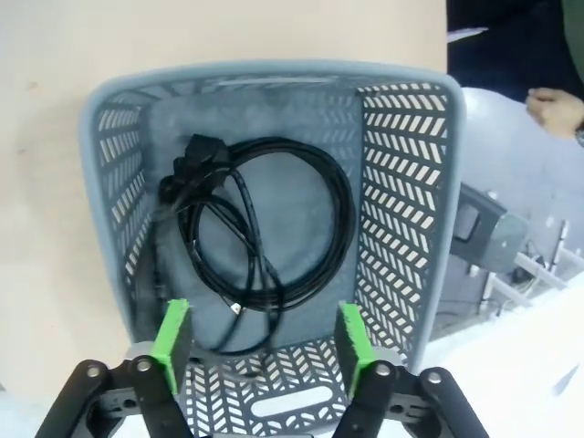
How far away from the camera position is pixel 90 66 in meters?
0.214

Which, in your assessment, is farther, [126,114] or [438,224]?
[438,224]

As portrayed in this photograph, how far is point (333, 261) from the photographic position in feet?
1.099

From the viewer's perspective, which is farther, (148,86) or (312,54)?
(312,54)

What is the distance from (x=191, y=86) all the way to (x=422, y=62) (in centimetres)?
23.7

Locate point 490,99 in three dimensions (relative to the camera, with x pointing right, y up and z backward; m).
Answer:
(1.012, 0.652, -1.399)

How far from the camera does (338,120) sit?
29.1 cm

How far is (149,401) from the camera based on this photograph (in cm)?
7.6

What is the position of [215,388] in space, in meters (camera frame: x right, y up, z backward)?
(-0.081, -0.171, -0.316)

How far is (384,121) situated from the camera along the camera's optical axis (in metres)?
0.266

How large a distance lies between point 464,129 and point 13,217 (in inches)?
15.12

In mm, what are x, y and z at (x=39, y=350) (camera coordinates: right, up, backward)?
(-294, -145, -286)

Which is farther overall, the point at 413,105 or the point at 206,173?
the point at 206,173

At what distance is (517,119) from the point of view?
1498mm

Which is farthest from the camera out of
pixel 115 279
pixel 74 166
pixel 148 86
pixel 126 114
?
pixel 74 166

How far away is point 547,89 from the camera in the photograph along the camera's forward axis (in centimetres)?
39.9

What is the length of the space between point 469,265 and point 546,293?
1129 millimetres

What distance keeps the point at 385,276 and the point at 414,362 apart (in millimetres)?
86

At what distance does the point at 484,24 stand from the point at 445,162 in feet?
2.017

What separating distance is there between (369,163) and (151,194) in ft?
0.650

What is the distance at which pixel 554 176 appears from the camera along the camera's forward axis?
1.759 metres

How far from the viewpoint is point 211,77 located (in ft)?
0.476

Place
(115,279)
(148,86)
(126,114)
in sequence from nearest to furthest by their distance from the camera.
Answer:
(148,86)
(115,279)
(126,114)
